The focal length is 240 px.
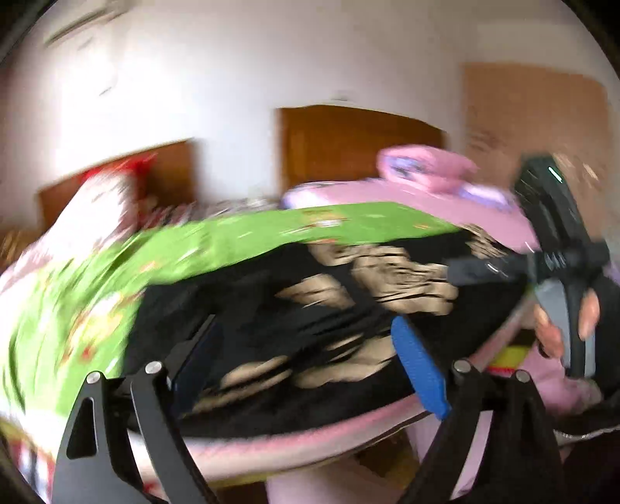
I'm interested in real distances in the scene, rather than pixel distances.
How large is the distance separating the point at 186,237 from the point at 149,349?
0.328m

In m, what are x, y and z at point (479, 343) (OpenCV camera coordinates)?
(0.162, 0.086, 0.171)

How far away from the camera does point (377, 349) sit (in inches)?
7.26

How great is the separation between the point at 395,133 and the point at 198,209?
65.57 inches

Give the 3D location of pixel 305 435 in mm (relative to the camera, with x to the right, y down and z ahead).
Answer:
(-3, 121, 123)

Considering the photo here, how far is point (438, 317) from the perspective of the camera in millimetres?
207

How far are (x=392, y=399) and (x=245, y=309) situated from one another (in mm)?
167

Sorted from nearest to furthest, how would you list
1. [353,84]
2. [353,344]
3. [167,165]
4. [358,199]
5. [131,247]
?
[353,344], [131,247], [358,199], [167,165], [353,84]

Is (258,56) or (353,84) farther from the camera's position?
(353,84)

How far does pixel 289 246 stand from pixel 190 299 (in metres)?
0.163

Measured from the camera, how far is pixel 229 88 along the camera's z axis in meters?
1.271

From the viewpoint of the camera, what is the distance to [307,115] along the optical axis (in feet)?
4.900

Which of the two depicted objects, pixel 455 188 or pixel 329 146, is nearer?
pixel 455 188

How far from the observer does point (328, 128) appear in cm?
156.2

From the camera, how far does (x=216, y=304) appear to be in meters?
0.242

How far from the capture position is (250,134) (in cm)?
146.9

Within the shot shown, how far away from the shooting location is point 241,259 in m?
0.377
